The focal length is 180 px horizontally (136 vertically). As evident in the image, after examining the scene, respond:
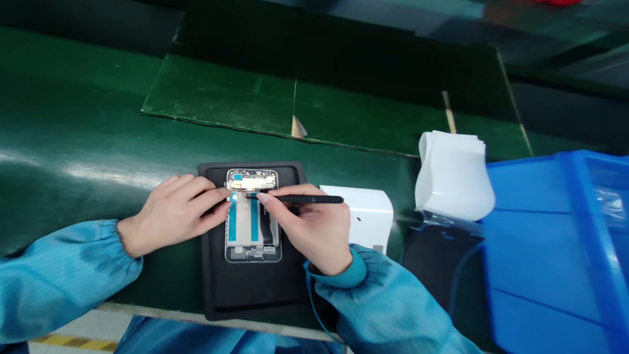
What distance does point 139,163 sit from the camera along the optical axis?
7.16 inches

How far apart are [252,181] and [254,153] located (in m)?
0.07

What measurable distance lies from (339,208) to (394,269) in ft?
0.33

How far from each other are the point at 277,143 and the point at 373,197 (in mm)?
180

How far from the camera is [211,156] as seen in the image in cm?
24.3

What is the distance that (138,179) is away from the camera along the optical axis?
180 millimetres

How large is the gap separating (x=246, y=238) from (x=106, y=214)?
19.8cm

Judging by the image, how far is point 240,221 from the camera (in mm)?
242

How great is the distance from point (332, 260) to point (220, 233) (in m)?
0.13

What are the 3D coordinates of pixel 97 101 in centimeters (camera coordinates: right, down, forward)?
(-31.4, -15.7, 15.6)

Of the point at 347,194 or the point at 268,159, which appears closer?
the point at 268,159

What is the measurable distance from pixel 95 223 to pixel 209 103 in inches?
10.85

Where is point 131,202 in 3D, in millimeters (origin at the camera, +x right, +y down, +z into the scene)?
(-232, 53, 173)

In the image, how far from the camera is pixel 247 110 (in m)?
0.28

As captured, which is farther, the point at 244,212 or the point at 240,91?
the point at 240,91

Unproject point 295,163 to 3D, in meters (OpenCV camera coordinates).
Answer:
(-0.024, -0.027, 0.294)

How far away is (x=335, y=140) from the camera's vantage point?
352mm

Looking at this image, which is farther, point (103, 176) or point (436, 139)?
point (436, 139)

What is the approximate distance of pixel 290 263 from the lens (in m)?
0.27

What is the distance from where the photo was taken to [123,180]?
0.550 ft

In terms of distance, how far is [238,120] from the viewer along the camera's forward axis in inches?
10.43
